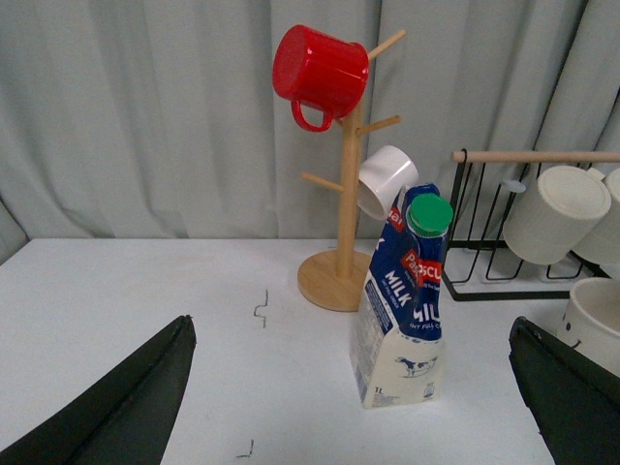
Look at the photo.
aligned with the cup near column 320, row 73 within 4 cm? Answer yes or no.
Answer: Yes.
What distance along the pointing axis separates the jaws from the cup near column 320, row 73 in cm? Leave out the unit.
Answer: 29
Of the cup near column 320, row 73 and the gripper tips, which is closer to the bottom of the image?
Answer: The gripper tips.
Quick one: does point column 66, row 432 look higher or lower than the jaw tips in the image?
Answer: Lower.
